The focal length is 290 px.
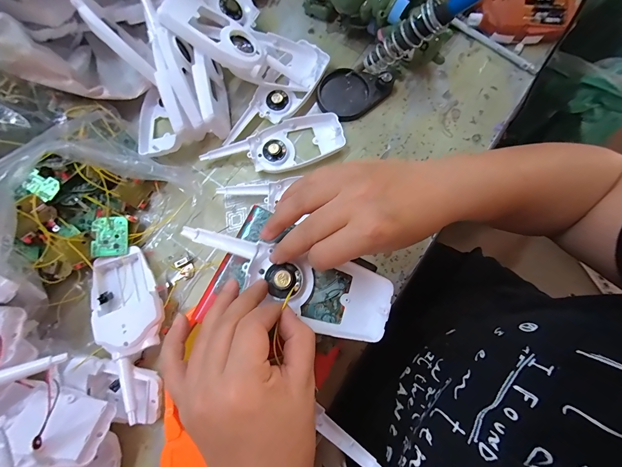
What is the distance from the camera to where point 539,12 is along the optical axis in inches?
14.22

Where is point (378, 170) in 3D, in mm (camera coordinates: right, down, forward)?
(45, -42, 195)

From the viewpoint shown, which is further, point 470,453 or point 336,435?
point 336,435

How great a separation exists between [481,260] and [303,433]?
433mm

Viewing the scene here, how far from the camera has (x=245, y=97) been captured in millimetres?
369

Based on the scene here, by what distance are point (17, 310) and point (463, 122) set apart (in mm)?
509

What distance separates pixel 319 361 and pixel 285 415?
0.220ft

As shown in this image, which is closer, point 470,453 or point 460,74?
point 470,453

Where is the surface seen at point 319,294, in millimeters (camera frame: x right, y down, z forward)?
(6, 50, 236)

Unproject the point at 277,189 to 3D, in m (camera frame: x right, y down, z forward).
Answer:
(-0.039, -0.052, 0.340)

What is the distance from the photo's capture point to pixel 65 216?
0.33 meters

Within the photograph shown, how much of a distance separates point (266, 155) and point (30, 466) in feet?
1.12

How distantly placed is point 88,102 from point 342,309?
0.36 meters

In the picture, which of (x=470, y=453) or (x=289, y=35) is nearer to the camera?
(x=470, y=453)

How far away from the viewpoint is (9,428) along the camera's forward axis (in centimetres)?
23.8

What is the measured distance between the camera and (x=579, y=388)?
0.567 feet

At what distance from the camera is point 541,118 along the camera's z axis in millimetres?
693

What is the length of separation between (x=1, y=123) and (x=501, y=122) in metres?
0.53

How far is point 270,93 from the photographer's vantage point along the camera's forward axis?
363 mm

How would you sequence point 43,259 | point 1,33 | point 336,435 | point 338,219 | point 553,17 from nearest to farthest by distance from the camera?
point 338,219 → point 336,435 → point 1,33 → point 43,259 → point 553,17

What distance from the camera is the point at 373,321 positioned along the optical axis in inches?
8.95

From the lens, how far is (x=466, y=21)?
37.7 centimetres

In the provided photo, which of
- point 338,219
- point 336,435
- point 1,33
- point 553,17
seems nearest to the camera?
point 338,219
